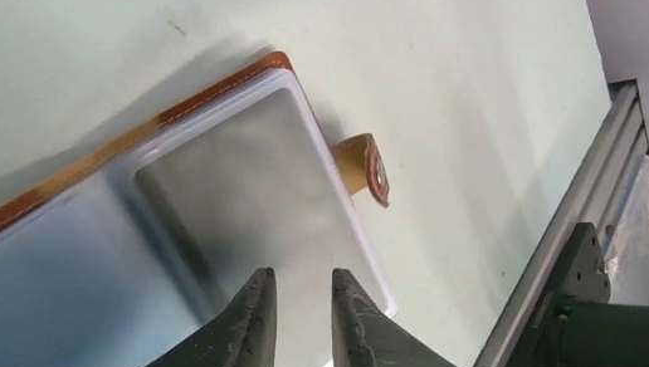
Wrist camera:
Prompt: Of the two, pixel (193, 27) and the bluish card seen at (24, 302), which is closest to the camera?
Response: The bluish card seen at (24, 302).

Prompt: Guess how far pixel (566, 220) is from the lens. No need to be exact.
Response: About 15 in.

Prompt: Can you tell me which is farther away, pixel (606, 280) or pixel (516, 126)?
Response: Pixel (606, 280).

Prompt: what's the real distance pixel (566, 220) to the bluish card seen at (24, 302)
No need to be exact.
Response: About 14 in.

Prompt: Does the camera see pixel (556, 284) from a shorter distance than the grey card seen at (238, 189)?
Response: Nope.

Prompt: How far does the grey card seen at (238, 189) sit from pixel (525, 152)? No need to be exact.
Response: About 9 in.

